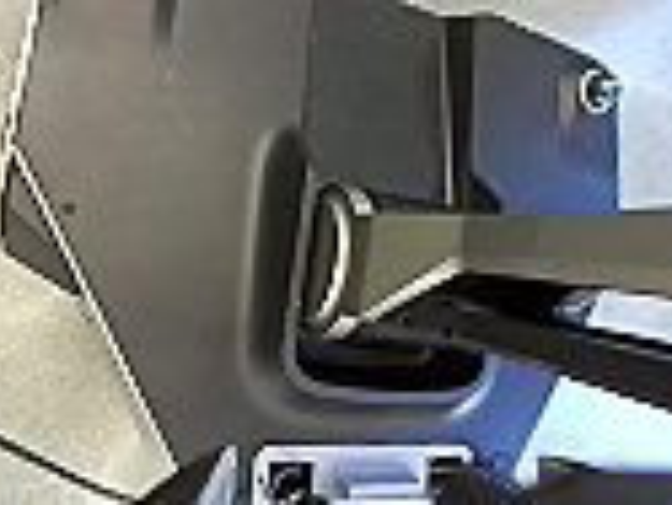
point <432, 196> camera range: 547mm
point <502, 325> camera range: 259mm
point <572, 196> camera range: 595mm
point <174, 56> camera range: 399mm
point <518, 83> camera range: 567mm
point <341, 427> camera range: 433mm
